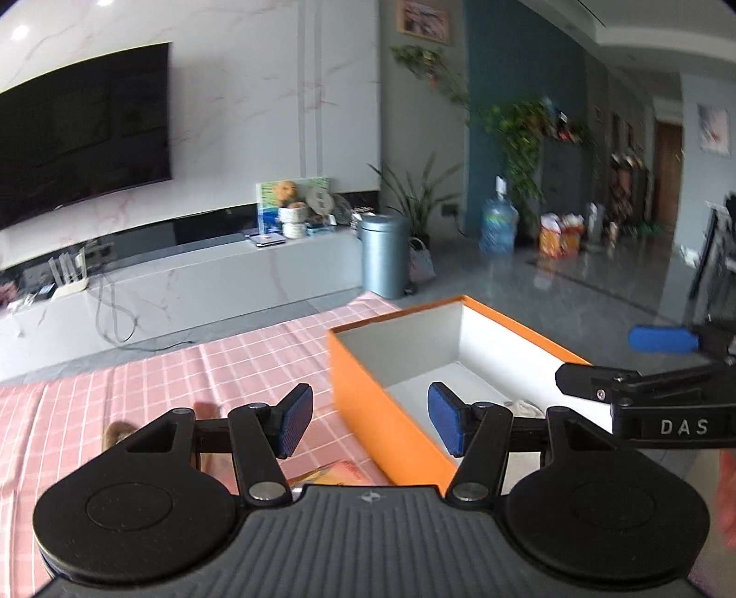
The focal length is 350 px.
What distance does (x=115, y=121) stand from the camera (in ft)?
3.51

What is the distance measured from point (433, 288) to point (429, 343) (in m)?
1.43

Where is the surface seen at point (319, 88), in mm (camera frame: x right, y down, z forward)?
(-261, -1135, 1605)

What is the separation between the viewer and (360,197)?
1.97 metres

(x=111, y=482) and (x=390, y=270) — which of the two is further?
(x=390, y=270)

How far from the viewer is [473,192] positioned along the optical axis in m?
2.39

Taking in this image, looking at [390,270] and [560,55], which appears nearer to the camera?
[390,270]

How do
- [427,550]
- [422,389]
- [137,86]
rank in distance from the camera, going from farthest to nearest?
[137,86] → [422,389] → [427,550]

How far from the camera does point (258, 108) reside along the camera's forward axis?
1.49m

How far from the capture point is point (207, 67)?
1.27 metres

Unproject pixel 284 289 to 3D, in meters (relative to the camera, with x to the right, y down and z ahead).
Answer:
(-0.404, -0.047, 1.641)

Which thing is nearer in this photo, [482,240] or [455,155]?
[455,155]

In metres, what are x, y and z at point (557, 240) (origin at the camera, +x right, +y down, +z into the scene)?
(1.460, -0.457, 2.355)

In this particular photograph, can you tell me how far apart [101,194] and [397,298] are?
5.085 ft

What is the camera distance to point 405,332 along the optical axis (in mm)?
435

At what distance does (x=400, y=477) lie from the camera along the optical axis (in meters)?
0.29

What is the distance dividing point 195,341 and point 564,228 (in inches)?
101.10

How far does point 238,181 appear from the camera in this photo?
1.58 m

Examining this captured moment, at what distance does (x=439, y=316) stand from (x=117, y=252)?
1.62m

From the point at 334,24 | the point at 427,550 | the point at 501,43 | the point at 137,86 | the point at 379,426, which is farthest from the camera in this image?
the point at 501,43

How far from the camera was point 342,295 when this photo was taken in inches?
70.23

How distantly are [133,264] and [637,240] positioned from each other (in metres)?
4.86

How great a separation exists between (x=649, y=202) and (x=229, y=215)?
5.79m
